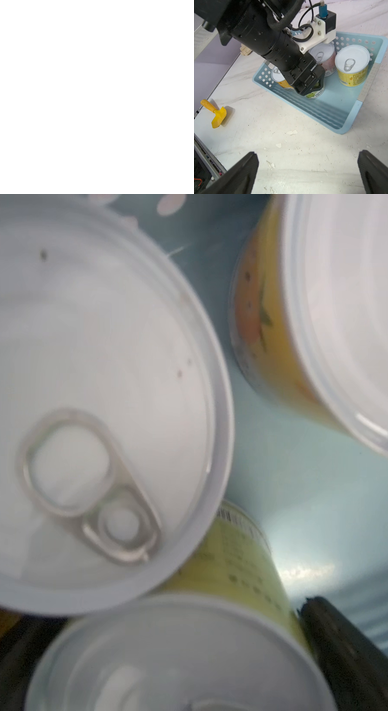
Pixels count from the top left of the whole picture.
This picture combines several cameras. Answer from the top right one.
if the hand moves 0.1 m straight ahead, does it still fall short of the basket at (335, 107)
Yep.
How far sideways must you move the gripper to be aligned with the basket at (335, 107)? (Unit: m) A rough figure will do.
The TCP must translate sideways to align with the basket at (335, 107), by 0.07 m right.
